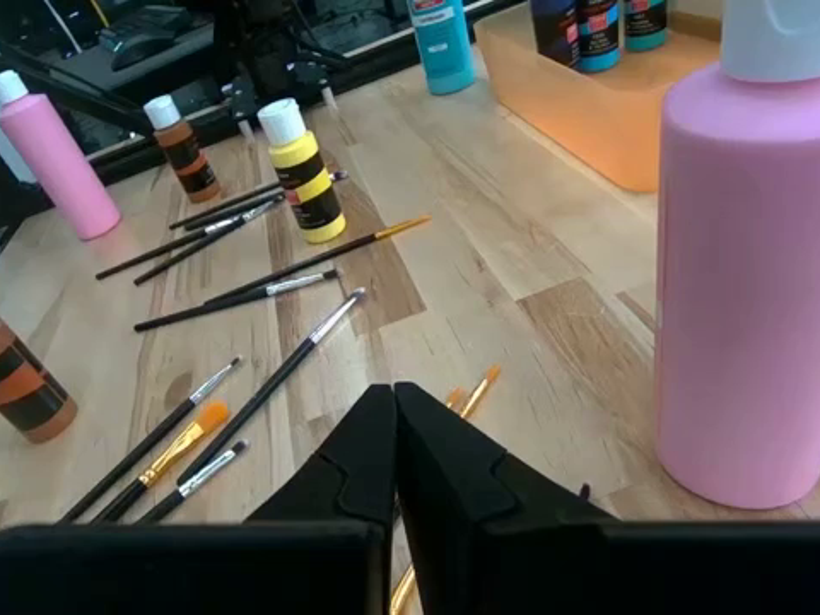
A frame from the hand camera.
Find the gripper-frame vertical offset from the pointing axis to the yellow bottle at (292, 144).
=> up by 1.1 inches
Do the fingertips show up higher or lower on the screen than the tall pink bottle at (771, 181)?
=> lower
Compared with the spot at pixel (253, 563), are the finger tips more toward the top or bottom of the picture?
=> top
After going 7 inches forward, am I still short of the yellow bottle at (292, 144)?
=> yes
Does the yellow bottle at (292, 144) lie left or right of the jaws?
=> left
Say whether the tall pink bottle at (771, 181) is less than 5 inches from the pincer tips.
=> yes
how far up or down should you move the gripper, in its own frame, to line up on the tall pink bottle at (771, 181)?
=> up by 1.6 inches
